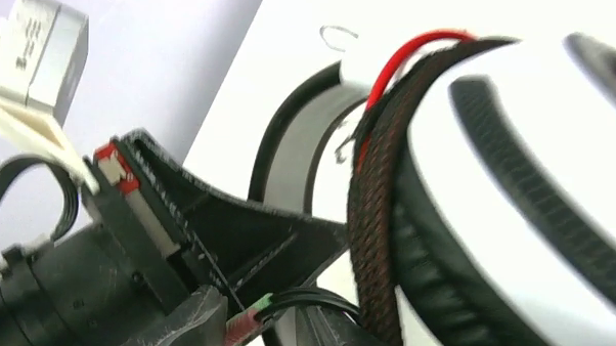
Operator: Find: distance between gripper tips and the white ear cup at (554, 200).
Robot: 9.0 cm
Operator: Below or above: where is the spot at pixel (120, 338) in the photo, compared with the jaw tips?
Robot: below
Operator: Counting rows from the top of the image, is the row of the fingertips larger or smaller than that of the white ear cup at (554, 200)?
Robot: larger
